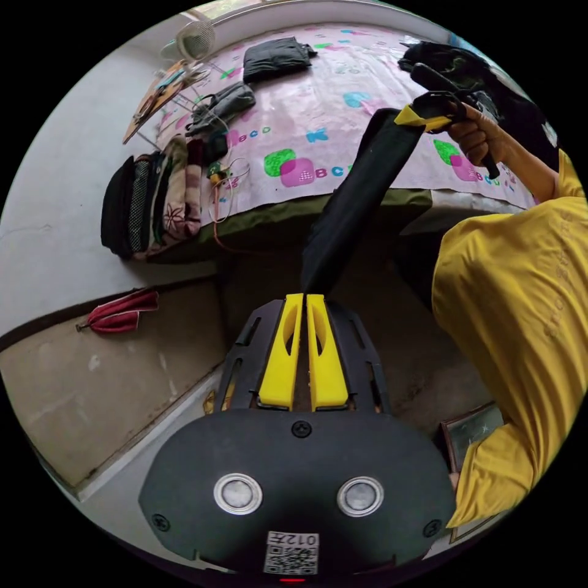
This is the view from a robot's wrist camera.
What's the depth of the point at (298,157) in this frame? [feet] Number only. 2.1
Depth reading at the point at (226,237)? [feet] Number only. 2.8
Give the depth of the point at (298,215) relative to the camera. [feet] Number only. 2.3
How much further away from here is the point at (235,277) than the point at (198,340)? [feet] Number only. 0.8
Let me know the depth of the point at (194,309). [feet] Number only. 5.3
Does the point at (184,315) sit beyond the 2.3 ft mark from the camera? yes
